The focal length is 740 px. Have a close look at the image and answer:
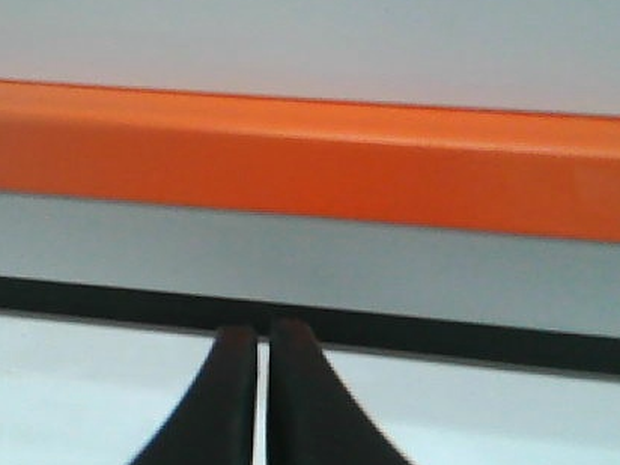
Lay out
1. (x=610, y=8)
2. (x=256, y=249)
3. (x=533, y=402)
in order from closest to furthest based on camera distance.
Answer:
1. (x=610, y=8)
2. (x=256, y=249)
3. (x=533, y=402)

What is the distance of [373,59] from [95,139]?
0.238ft

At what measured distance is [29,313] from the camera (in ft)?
0.81

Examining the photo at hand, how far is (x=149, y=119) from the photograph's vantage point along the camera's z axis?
0.18m

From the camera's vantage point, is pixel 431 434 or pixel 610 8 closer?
pixel 610 8

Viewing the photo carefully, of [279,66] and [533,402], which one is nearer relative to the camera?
[279,66]

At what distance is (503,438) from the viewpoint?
0.21 m

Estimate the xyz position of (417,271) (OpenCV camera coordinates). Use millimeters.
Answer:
(28, 10, 195)

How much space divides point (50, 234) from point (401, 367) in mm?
111

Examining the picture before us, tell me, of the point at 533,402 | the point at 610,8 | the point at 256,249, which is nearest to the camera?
the point at 610,8

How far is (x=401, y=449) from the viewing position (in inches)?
8.09

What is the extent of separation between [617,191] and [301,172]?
2.87 inches

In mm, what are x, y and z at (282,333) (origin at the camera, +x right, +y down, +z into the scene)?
(-4, 15, 112)

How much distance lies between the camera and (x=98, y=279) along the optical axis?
21.0 centimetres

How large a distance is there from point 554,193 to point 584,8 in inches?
1.71

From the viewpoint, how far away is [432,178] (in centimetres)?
18.0

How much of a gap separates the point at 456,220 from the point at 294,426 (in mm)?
107

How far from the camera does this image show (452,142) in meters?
0.18

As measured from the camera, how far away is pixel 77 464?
196mm

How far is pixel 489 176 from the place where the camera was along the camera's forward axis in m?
0.18

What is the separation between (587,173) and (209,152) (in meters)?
0.09

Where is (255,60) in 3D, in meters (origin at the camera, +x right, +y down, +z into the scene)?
(-0.014, -0.044, 0.189)

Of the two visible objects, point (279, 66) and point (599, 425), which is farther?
point (599, 425)
